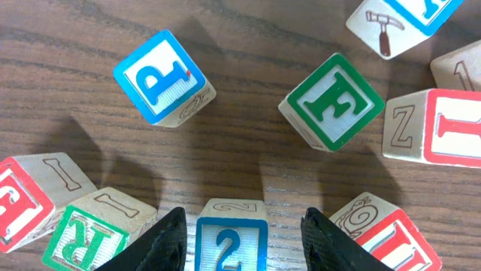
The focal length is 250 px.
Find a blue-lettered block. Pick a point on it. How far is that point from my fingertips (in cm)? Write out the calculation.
Where the fingertips would meet: pixel (239, 222), depth ≈ 9.5 cm
Blue-lettered block: pixel (233, 229), depth ≈ 9.8 cm
Forward = object depth − fingertip depth = 9.8 − 9.5 = 0.3 cm
Right of the fingertips ≈ -0.3 cm
Down from the fingertips ≈ 0.4 cm
Total distance = √(forward² + right² + down²) = √(0.3² + (-0.3)² + 0.4²) = 0.6 cm
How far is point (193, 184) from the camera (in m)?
0.130
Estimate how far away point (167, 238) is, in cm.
7.4
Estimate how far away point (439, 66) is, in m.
0.121
